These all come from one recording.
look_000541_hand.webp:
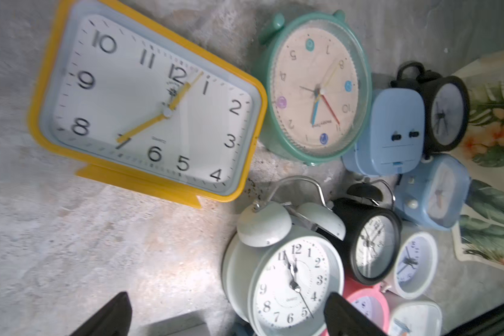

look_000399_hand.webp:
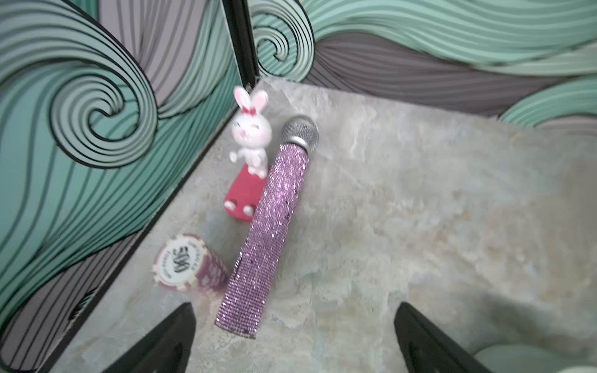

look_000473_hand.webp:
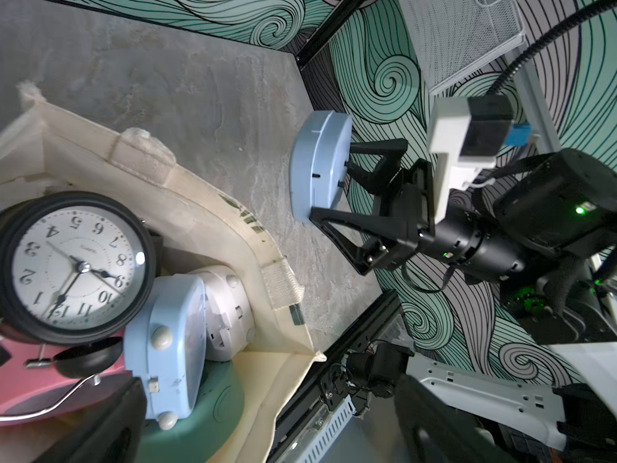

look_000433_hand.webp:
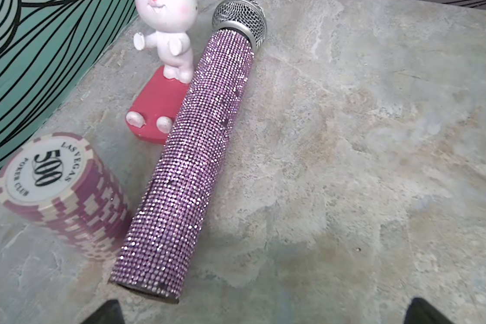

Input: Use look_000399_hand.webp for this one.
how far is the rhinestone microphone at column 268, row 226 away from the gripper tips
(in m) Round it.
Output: Approximately 0.12 meters
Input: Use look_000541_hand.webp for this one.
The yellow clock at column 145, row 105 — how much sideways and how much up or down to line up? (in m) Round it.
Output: 0.06 meters to the left / 0.07 meters up
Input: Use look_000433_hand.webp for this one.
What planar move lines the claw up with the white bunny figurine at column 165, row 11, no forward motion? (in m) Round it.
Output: 0.07 meters to the left / 0.07 meters up
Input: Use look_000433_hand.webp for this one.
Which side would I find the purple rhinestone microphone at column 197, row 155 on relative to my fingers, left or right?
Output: Left
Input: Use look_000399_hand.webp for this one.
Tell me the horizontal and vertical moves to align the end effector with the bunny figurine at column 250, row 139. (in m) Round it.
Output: 0.05 meters to the left / 0.03 meters up
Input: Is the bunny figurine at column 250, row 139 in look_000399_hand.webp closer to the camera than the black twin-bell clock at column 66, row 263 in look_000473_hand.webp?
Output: No
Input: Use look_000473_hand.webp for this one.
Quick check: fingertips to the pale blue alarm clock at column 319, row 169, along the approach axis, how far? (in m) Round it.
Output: Approximately 0.16 meters
